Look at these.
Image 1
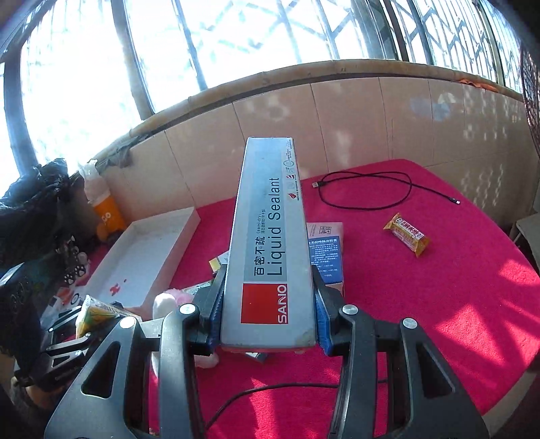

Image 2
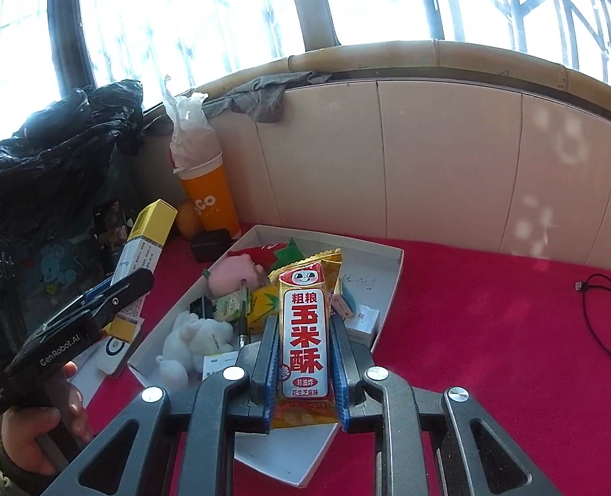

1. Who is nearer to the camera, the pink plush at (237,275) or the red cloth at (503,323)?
In this photo, of the pink plush at (237,275) and the red cloth at (503,323), the one closer to the camera is the red cloth.
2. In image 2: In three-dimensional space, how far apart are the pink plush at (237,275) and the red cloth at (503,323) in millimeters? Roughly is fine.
The distance from the pink plush at (237,275) to the red cloth at (503,323) is 360 millimetres.
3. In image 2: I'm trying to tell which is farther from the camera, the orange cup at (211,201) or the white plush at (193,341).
Of the two, the orange cup at (211,201) and the white plush at (193,341), the farther is the orange cup.
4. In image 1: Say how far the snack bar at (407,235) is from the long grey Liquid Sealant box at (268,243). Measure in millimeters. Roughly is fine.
The direct distance between the snack bar at (407,235) and the long grey Liquid Sealant box at (268,243) works out to 258 millimetres.
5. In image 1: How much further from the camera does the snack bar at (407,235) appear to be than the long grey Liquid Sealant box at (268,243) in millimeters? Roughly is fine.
The distance from the camera to the snack bar at (407,235) exceeds that to the long grey Liquid Sealant box at (268,243) by 152 millimetres.
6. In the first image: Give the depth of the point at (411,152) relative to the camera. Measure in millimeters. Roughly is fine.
The range from the camera to the point at (411,152) is 505 millimetres.
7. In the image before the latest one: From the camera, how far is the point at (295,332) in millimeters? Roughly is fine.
The point at (295,332) is at a depth of 80 millimetres.
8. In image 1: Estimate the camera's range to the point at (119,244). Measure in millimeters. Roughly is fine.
From the lens, the point at (119,244) is about 487 millimetres away.
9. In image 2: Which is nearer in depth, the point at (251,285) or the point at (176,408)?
When the point at (251,285) and the point at (176,408) are compared by distance to the camera, the closer is the point at (176,408).
